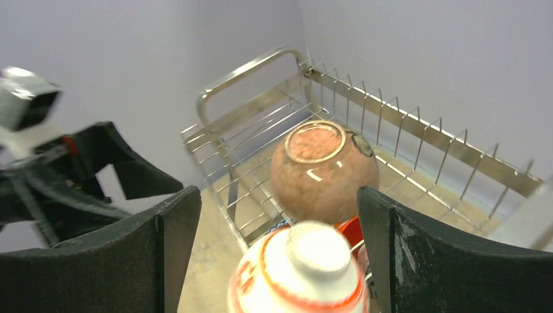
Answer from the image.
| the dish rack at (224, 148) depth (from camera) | 47.7 cm |
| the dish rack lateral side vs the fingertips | Left |
